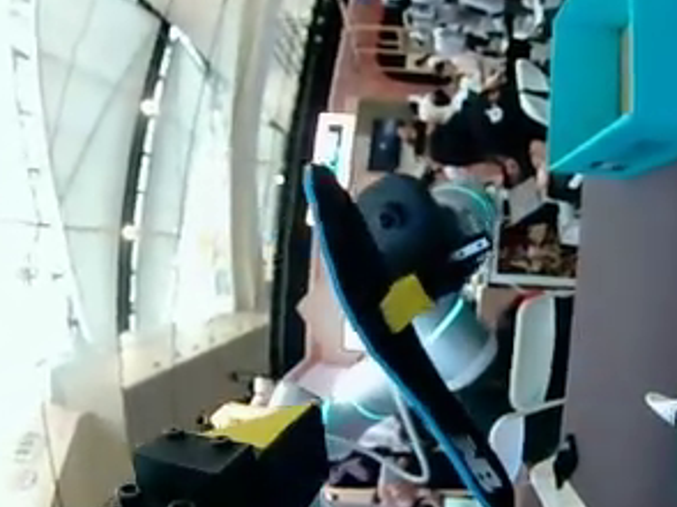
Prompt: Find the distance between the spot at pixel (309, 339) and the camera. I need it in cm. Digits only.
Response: 799.0

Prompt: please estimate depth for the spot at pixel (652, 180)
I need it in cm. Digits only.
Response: 61.9

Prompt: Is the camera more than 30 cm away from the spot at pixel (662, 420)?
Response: Yes

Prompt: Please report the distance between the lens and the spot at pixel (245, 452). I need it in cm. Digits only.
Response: 8.8

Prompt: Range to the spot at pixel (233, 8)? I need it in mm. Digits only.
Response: 6378

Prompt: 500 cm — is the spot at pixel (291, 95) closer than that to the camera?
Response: No

